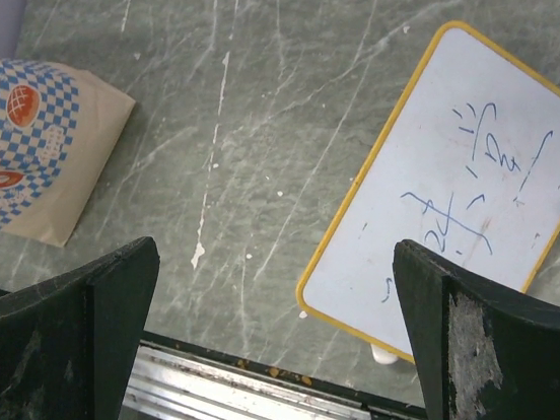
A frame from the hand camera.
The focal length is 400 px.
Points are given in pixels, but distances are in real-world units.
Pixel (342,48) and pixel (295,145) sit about 5.7 inches from each other.
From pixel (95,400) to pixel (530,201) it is 16.0 inches.
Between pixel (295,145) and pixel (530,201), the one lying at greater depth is pixel (295,145).
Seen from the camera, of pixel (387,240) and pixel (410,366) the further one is pixel (410,366).
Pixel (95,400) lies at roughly 4.1 inches from the camera.
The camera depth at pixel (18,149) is 19.7 inches.
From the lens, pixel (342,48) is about 20.7 inches away.
